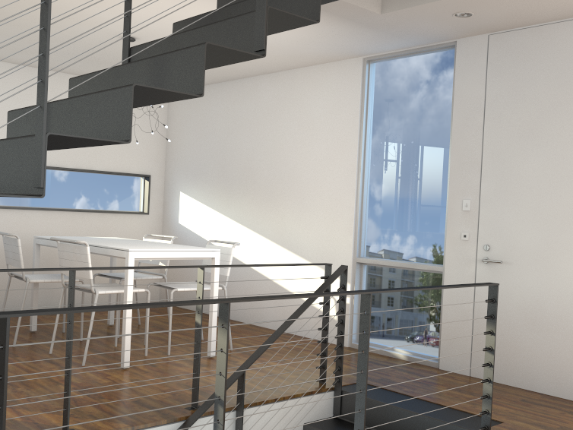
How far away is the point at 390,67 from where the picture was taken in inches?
197

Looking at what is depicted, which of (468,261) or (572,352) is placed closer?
(572,352)

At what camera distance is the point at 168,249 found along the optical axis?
4.20 metres

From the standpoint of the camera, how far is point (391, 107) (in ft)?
16.4

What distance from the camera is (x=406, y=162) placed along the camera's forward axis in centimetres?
488

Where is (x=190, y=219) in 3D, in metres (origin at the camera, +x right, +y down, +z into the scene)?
(-0.95, 0.05, 6.63)

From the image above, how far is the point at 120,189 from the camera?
6730 millimetres

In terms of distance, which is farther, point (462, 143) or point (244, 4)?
point (462, 143)

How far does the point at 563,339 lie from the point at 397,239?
1.35 meters

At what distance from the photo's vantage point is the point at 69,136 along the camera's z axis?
1.75 m

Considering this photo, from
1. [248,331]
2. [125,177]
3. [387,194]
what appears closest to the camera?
[387,194]

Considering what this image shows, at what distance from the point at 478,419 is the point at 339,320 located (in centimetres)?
90

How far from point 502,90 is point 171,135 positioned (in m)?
3.65

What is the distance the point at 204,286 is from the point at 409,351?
1529 mm

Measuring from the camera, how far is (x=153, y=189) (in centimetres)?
690

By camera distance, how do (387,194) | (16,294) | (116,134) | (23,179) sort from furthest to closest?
(16,294) → (387,194) → (116,134) → (23,179)

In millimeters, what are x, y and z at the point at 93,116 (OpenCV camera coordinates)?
(-592, -301, 2039)

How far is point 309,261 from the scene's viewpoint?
5445mm

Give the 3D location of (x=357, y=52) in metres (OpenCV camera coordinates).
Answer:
(0.52, -1.19, 4.99)

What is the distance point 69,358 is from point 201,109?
408cm

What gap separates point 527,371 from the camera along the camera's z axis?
4.11 m

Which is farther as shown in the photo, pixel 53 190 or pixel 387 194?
pixel 53 190

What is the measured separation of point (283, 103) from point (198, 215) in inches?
58.8
